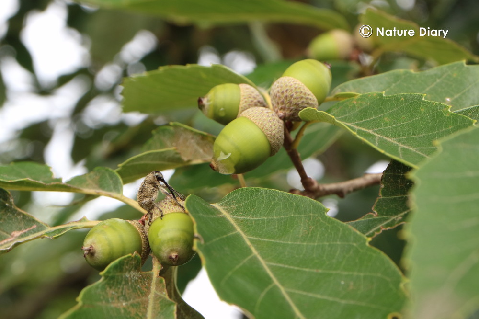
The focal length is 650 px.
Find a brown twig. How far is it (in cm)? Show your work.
Pixel: (324, 187)
Opposite edges: (284, 147), (377, 184)
Size in the image = sqrt((377 - 284)**2 + (184 - 147)**2) = 100 px
Real size ~ 3.0 cm
Depth = focal length * real size / size in the image = 650 * 3.0 / 100 = 19.5 cm
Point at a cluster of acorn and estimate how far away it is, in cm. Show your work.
Pixel: (260, 116)
Opposite edges: (210, 163), (326, 65)
Size in the image = sqrt((326 - 210)**2 + (163 - 65)**2) = 152 px
Real size ~ 4.1 cm
Depth = focal length * real size / size in the image = 650 * 4.1 / 152 = 17.5 cm
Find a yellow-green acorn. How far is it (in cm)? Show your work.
Pixel: (248, 141)
Opposite edges: (213, 168), (278, 117)
Size in the image = sqrt((278 - 213)**2 + (168 - 117)**2) = 83 px
Real size ~ 2.1 cm
Depth = focal length * real size / size in the image = 650 * 2.1 / 83 = 16.4 cm
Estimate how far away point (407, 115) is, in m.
0.161
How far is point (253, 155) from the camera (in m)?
0.165
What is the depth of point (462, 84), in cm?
19.0
